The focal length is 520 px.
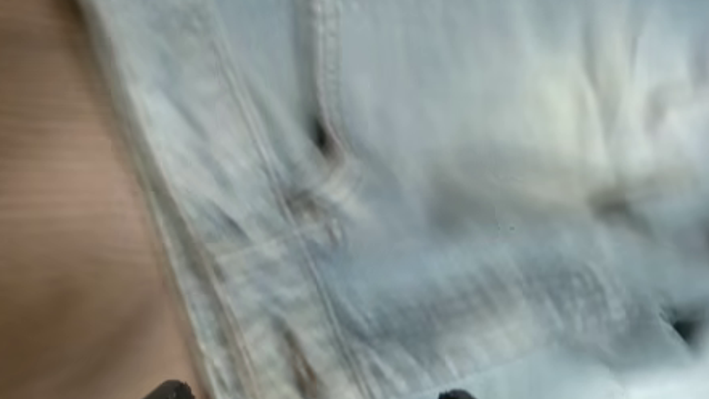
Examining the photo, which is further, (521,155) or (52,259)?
(521,155)

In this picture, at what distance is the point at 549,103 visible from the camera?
12.69 inches

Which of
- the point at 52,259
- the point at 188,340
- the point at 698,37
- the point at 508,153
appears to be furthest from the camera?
the point at 698,37

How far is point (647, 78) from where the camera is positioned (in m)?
0.375

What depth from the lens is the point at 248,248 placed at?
8.62 inches

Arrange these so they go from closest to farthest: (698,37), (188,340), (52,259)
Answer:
(52,259) → (188,340) → (698,37)

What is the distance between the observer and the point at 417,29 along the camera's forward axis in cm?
27.2

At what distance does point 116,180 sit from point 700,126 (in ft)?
1.354

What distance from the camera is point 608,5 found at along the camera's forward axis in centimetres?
35.4

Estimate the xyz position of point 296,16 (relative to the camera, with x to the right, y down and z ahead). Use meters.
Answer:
(-0.026, -0.081, 0.235)

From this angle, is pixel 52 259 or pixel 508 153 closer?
pixel 52 259

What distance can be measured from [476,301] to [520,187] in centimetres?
7.2

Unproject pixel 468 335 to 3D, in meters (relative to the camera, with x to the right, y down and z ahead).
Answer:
(0.061, 0.073, 0.280)

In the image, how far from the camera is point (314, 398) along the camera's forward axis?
0.756 feet

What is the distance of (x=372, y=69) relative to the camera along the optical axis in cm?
25.6

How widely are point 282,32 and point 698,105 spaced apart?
1.113 feet

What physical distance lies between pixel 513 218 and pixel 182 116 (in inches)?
7.51

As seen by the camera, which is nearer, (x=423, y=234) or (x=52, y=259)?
(x=52, y=259)

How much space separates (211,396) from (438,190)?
14.9 centimetres

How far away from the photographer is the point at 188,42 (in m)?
0.209

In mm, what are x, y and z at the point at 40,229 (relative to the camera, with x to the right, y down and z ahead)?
(-113, 11, 179)

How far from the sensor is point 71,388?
183 millimetres

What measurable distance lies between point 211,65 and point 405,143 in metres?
0.103
